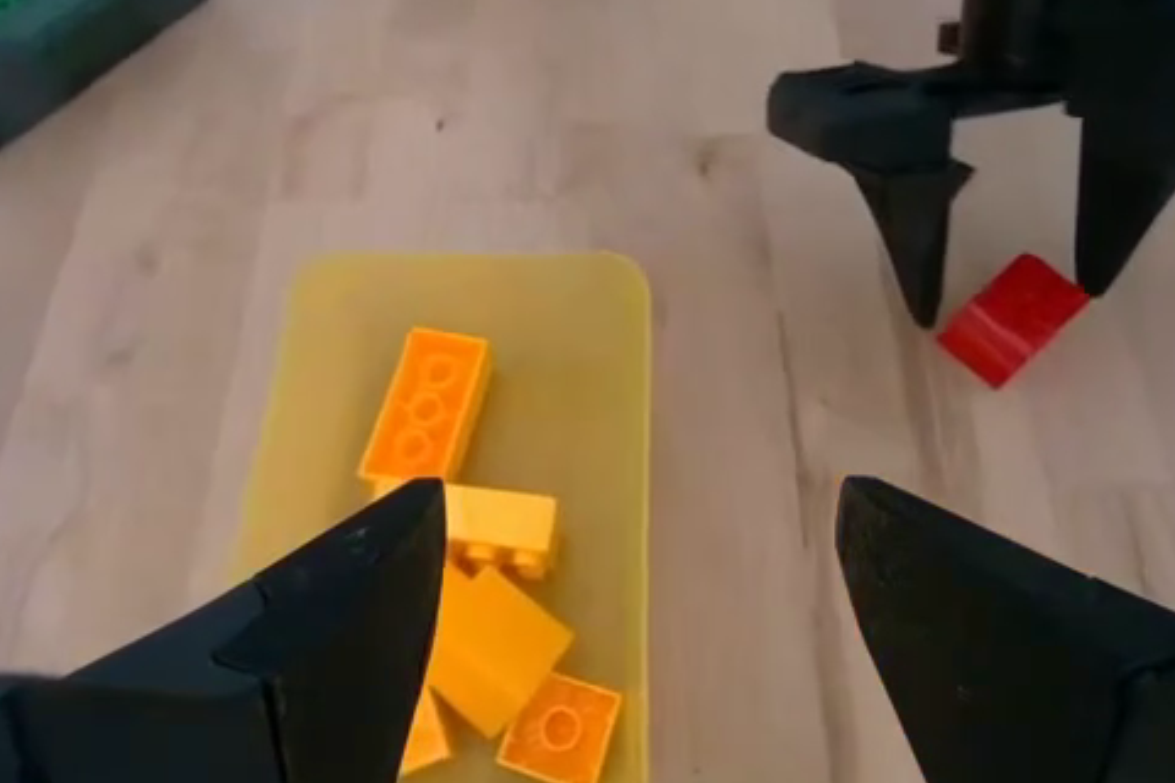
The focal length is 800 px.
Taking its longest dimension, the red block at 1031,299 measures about 0.048 m.
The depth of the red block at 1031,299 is 0.302 m.
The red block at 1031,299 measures 0.030 m across.
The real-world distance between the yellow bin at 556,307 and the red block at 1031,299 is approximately 0.182 m.
